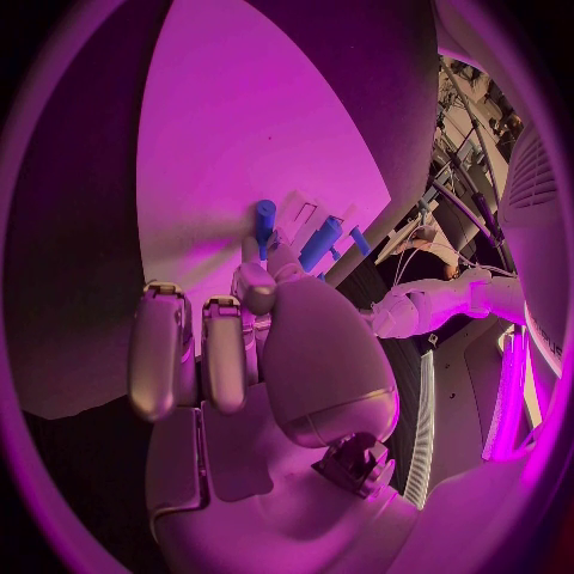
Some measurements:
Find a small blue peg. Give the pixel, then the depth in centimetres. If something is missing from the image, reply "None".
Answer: (263, 220), 11.2 cm
